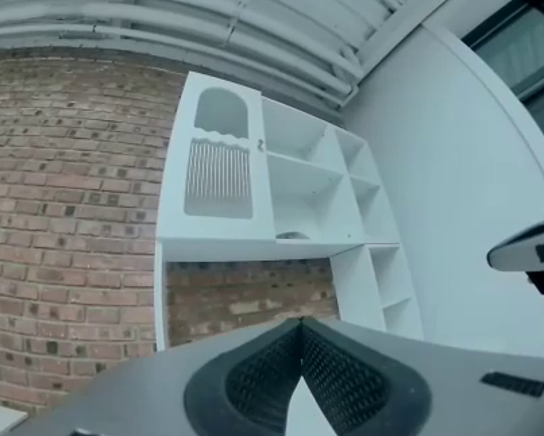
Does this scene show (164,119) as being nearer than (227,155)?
No

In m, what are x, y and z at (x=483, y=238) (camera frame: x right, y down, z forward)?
(0.998, 0.092, 0.659)

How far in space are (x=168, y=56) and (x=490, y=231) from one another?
2.054 m

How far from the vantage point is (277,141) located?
3.417 ft

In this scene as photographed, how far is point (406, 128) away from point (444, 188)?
49.1 centimetres

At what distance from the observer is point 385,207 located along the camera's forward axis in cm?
94.2

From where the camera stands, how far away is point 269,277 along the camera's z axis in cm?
83.2

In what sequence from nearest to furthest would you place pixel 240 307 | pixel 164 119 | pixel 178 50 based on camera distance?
1. pixel 240 307
2. pixel 164 119
3. pixel 178 50

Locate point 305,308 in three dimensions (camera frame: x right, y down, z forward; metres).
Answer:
(0.143, 0.403, 0.843)

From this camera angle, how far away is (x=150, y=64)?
3.168 ft

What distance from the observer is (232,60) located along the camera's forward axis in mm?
1120

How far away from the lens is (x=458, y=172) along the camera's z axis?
0.798m

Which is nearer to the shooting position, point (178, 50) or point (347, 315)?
point (347, 315)

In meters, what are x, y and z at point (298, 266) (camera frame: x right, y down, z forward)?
(0.122, 0.225, 0.913)

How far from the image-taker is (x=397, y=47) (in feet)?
3.770

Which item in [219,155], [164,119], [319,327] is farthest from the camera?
[164,119]

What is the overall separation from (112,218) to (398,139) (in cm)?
157.8

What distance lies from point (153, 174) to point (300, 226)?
0.669 m

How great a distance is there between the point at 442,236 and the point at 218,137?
3.760 feet

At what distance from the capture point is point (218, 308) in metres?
0.698

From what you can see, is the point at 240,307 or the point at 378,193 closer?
the point at 240,307

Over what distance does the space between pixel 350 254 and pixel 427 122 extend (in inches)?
38.74

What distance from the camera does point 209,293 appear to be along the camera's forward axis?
2.321ft
